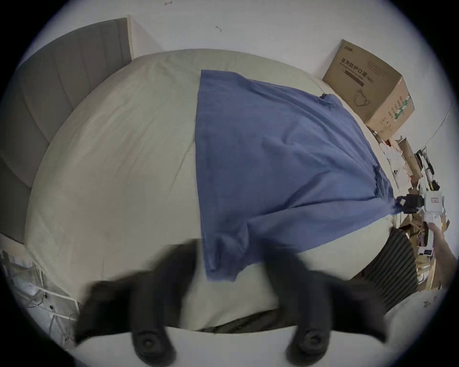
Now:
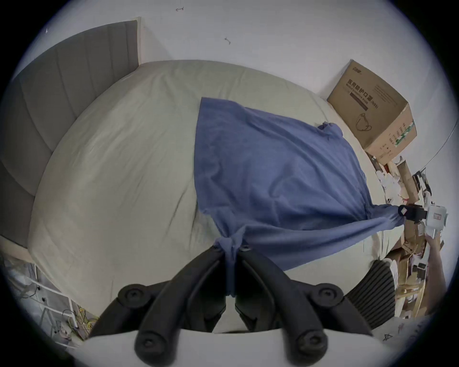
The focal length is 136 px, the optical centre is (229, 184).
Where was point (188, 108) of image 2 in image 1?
[187, 81]
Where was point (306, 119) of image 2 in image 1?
[306, 90]
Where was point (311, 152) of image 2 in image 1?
[316, 116]
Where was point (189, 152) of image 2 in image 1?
[192, 113]
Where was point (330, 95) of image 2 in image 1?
[326, 75]
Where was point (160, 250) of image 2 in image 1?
[162, 213]
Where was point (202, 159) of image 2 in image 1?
[206, 118]
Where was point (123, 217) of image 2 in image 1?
[119, 182]
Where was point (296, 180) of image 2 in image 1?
[308, 136]
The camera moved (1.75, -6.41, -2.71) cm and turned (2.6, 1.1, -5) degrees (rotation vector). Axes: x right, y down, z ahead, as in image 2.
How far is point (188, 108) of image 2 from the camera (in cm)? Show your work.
Same point in image 1: (187, 81)
Lens distortion: too large to triangulate
Estimated depth ~ 32.3 cm
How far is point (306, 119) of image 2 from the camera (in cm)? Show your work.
Same point in image 1: (306, 90)
Lens distortion: too large to triangulate
Estimated depth ~ 45.0 cm
